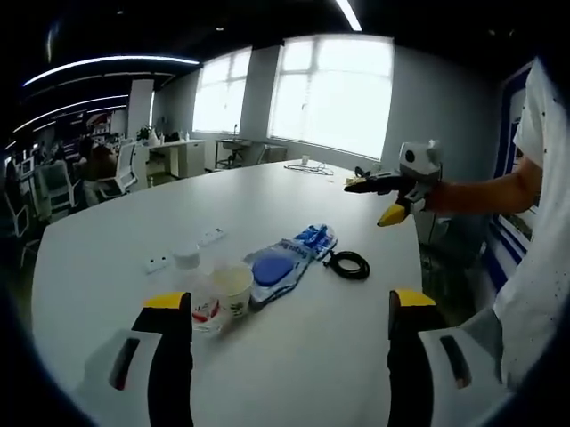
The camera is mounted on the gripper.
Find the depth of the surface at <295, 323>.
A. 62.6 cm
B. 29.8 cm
B. 29.8 cm
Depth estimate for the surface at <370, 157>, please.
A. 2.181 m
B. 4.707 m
A. 2.181 m
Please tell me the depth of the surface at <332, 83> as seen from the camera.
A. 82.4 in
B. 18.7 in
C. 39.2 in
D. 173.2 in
A. 82.4 in
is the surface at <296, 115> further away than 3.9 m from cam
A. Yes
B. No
B. No
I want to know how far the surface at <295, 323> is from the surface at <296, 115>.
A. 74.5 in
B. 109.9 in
B. 109.9 in
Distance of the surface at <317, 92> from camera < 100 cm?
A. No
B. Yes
A. No
